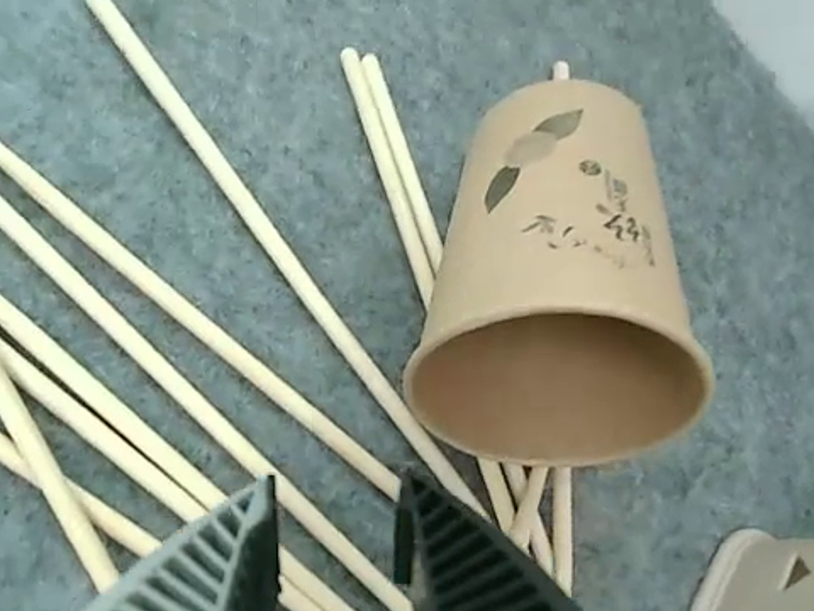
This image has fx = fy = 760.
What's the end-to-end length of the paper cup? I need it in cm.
10.2 cm
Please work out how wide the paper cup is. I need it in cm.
6.1 cm
